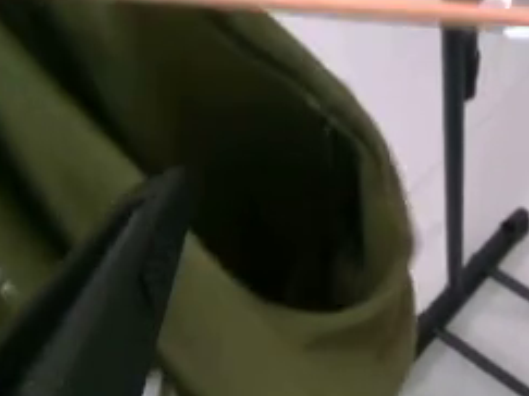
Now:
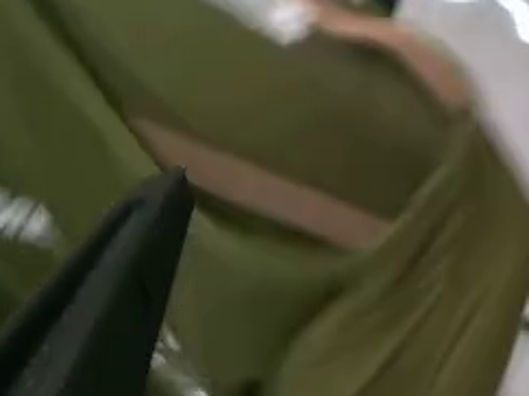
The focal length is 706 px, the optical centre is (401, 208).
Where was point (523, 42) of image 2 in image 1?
out of view
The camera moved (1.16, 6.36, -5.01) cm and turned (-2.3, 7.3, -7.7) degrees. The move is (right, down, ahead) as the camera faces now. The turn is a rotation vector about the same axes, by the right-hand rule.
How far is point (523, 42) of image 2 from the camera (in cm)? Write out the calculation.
Match in image 1: out of view, so can't triangulate
Depth ≈ 156.7 cm
